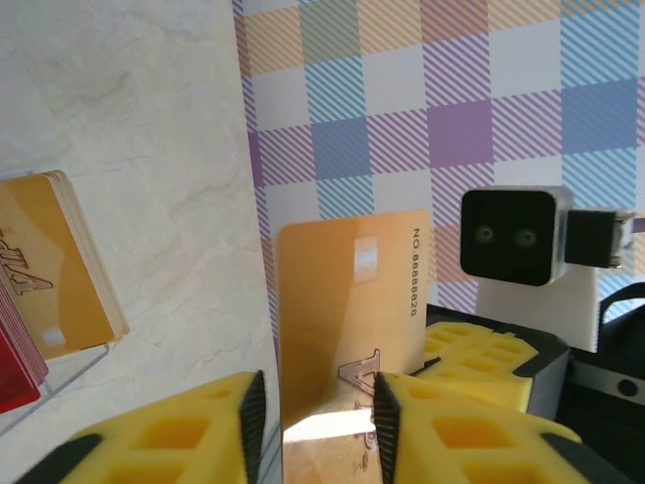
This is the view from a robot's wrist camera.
Would the tan-yellow credit card at [47, 261] need a longer hook than the tan credit card at [353, 281] to pull it in to the camera? Answer: Yes
If the tan-yellow credit card at [47, 261] and the tan credit card at [353, 281] swapped places, on which side of the tan-yellow credit card at [47, 261] would the tan credit card at [353, 281] then be in the image, left or right? Answer: Left
If you set aside whichever of the tan credit card at [353, 281] and the tan-yellow credit card at [47, 261] is farther from the camera, is the tan-yellow credit card at [47, 261] what remains? Answer: No
Which way would you flick the tan-yellow credit card at [47, 261], left or right from the camera's view, to shrink its gap to the tan credit card at [353, 281]? Answer: Right
